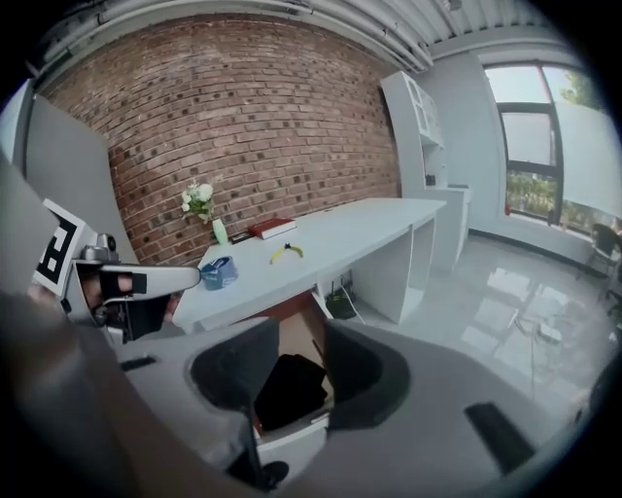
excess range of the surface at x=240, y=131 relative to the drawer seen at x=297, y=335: 199mm
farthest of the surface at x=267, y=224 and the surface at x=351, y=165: The surface at x=351, y=165
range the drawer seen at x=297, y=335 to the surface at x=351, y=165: 1129mm
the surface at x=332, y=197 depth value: 991mm
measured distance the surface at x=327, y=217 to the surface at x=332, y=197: 338mm
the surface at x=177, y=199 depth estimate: 576mm
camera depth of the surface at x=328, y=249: 382mm
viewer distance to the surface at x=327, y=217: 731mm
